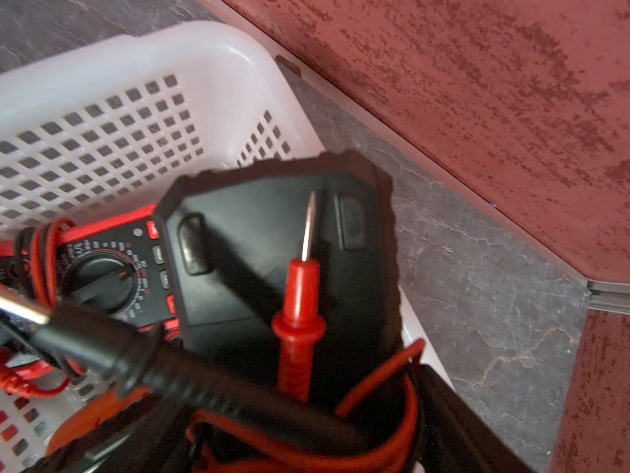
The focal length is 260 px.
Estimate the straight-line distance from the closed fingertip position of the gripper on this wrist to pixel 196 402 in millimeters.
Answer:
54

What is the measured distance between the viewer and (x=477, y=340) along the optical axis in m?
0.323

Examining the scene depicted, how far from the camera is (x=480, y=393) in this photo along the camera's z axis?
1.053ft

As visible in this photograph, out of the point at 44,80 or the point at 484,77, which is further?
the point at 484,77

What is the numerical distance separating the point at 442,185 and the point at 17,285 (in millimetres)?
368

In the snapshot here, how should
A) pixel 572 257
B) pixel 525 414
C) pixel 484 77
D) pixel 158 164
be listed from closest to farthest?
pixel 158 164 < pixel 484 77 < pixel 525 414 < pixel 572 257

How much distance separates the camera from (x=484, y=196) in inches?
13.99

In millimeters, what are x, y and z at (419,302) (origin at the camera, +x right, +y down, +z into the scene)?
(116, 68, 300)

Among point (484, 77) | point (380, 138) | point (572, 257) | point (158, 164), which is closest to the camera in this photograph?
point (158, 164)

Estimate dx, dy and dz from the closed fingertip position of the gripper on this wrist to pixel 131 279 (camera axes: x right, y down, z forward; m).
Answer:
(-0.113, -0.024, 0.067)

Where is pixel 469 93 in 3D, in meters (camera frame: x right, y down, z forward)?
(0.138, -0.120, 0.239)

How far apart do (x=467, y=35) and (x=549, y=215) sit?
0.835ft

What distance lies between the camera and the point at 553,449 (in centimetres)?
35.2

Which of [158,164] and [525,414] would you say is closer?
[158,164]

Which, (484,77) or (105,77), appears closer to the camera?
(105,77)

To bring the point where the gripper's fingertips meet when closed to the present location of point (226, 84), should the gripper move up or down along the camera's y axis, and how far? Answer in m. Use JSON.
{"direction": "up", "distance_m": 0.135}

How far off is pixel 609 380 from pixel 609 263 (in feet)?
0.512

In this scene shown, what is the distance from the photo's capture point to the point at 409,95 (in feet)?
0.886

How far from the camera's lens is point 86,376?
194 mm

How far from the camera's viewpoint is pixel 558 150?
0.251 metres

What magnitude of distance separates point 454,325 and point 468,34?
0.267 meters

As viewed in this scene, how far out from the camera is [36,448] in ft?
0.526

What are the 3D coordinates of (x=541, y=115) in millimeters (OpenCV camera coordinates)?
(192, -96, 228)

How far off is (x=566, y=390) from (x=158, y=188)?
53.9 cm

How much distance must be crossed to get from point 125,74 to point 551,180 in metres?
0.382

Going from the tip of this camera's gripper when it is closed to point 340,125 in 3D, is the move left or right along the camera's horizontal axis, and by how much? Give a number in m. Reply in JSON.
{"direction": "right", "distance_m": 0.028}

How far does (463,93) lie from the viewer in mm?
242
